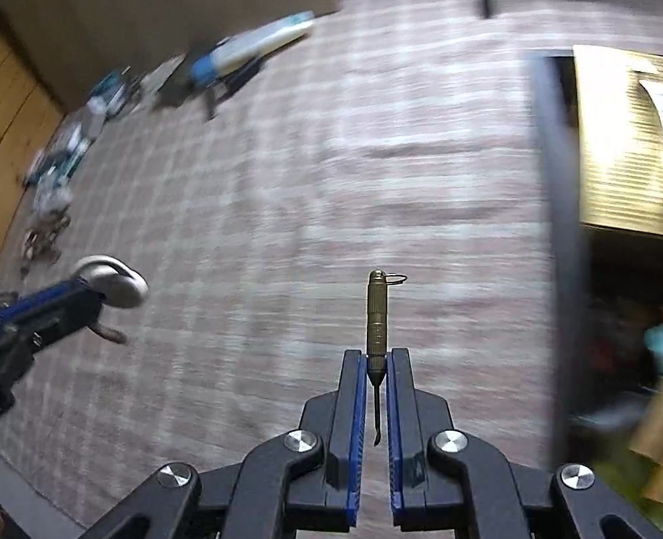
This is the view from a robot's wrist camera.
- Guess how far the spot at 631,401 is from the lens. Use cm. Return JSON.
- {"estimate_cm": 12.7}
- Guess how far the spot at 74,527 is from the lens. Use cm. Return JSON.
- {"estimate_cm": 26.1}
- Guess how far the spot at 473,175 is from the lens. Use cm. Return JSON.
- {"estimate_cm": 25.5}
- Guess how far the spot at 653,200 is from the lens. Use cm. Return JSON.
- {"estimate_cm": 13.6}
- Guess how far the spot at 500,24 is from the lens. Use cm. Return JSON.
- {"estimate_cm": 30.6}
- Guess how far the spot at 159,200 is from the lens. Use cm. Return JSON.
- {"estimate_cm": 37.1}
